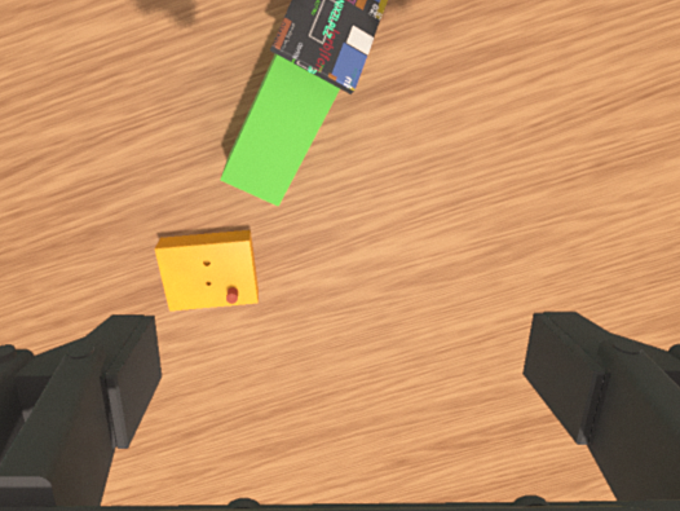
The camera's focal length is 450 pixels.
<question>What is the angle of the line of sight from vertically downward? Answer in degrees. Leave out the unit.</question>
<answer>29</answer>
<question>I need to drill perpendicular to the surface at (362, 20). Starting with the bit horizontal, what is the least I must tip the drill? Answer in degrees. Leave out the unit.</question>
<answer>53</answer>
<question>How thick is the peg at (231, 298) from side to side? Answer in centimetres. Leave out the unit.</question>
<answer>0.9</answer>
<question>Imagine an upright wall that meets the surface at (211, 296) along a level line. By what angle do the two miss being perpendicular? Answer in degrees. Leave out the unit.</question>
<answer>0</answer>
